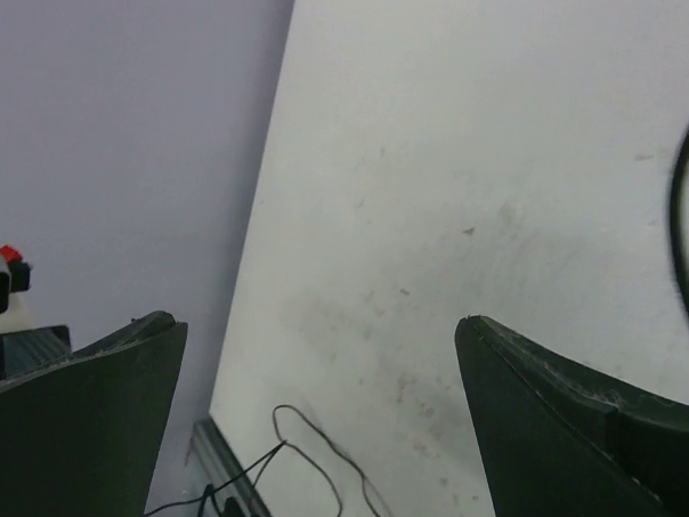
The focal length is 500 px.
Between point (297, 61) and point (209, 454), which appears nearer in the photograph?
point (297, 61)

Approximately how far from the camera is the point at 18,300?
1.205ft

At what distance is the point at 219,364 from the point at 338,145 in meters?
0.440

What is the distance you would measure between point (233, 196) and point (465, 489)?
574 millimetres

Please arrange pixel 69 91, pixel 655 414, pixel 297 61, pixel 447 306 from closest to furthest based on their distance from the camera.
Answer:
pixel 655 414 → pixel 447 306 → pixel 69 91 → pixel 297 61

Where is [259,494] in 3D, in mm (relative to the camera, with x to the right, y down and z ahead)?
(-116, 323, 671)

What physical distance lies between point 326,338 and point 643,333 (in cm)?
34.4

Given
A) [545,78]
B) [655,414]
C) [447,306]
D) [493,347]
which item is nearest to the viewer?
[655,414]

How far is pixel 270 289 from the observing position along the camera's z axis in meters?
0.709

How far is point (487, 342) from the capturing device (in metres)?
0.124

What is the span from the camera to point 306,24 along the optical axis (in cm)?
71.3

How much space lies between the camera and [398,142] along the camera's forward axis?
0.513 m

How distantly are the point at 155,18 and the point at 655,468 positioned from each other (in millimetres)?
779

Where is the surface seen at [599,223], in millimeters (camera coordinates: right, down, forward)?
(169, -23, 332)

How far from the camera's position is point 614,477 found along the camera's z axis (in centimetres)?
7.1

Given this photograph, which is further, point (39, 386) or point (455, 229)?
point (455, 229)

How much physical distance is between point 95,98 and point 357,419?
547 millimetres

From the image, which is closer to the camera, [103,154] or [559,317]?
[559,317]

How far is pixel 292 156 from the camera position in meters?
0.702

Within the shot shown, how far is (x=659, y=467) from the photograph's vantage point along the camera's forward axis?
0.062 meters

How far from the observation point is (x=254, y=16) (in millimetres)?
754

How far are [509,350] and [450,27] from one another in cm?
43.5

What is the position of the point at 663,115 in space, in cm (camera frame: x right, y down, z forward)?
(19.5, -8.7, 30.7)
